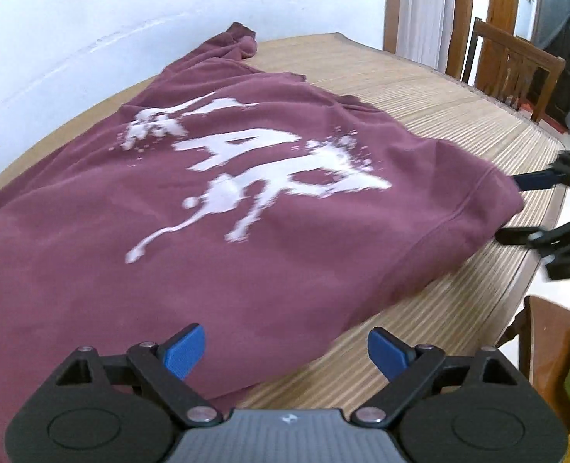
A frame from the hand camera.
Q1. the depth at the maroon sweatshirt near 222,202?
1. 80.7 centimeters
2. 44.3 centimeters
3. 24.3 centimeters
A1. 3

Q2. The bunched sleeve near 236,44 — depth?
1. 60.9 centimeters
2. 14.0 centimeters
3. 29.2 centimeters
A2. 1

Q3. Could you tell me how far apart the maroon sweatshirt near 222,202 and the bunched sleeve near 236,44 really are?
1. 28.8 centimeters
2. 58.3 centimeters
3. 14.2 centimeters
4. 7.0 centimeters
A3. 2

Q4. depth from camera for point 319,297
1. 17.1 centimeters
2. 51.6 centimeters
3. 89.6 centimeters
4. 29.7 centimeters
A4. 1

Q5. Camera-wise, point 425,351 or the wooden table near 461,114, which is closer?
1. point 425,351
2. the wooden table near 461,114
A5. 1

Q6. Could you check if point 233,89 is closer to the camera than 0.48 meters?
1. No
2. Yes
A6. 2

